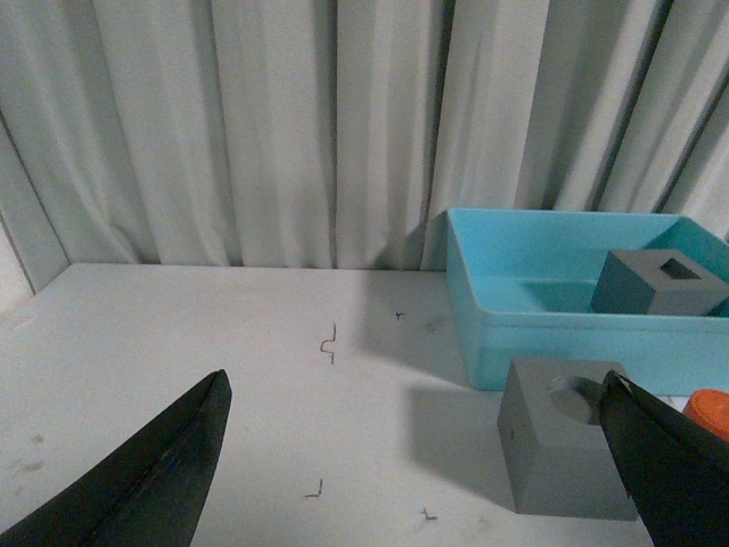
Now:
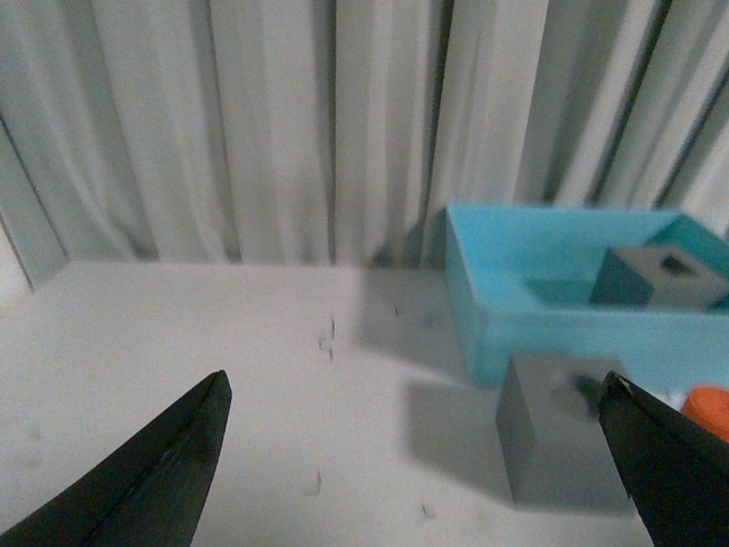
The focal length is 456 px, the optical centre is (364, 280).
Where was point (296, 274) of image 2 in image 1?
[297, 277]
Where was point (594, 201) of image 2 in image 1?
[594, 205]
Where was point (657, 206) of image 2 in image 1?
[658, 211]
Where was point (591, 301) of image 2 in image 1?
[593, 304]
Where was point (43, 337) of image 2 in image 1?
[44, 340]
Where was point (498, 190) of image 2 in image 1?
[499, 194]
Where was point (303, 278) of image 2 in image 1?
[304, 281]
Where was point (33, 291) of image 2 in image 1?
[35, 293]
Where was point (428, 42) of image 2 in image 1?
[429, 46]
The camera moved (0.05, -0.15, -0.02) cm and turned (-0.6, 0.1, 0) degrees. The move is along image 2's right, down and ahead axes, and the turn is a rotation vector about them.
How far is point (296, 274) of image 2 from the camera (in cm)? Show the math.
Match in image 1: (297, 277)
Lens distortion: small
Corrected for the turn = (297, 277) rotated by (0.6, -0.1, 0) degrees = (296, 272)
Shift in y = 272 − 274 = -2 px, too small to triangulate
Estimated depth ≈ 64.1 cm
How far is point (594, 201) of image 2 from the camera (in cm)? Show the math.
Match in image 1: (594, 205)
Lens distortion: small
Corrected for the turn = (594, 205) rotated by (0.6, -0.1, 0) degrees = (593, 200)
Shift in x = 593 − 594 = -1 px, too small to triangulate
Estimated depth ≈ 60.9 cm
